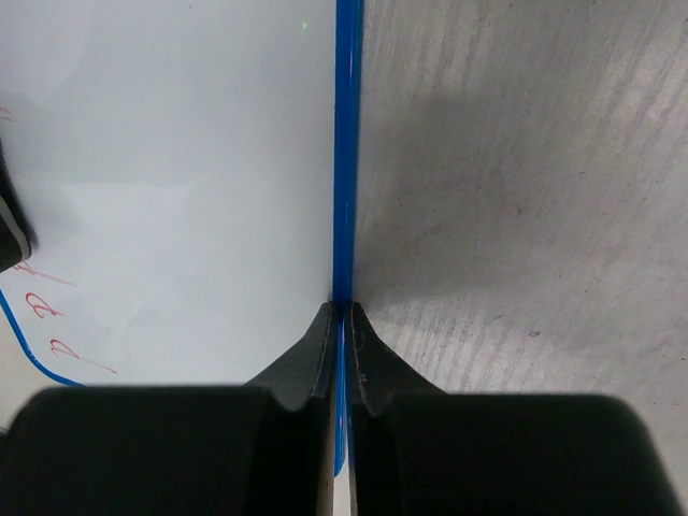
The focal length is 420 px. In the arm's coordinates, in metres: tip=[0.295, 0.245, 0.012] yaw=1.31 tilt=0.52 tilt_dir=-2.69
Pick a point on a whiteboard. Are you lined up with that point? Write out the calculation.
Whiteboard: pixel (166, 126)
Going straight down, the gripper lands at: (345, 306)
Error right in the picture: about -0.066 m
Error up in the picture: about 0.060 m
Picture right, in the arm's axes = (cos(yaw), sin(yaw)) = (cos(1.31), sin(1.31)) = (0.258, 0.966)
Picture up, in the arm's axes = (-sin(yaw), cos(yaw)) = (-0.966, 0.258)
Move = error right * picture right + error up * picture up = -0.066 * (0.258, 0.966) + 0.060 * (-0.966, 0.258) = (-0.075, -0.048) m
New position = tip + move = (0.295, 0.245) + (-0.075, -0.048) = (0.220, 0.197) m
Distance to move = sqrt((-0.075)^2 + (-0.048)^2) = 0.089 m
Lined up (within 0.02 m)? 0.089 >= 0.02, so no
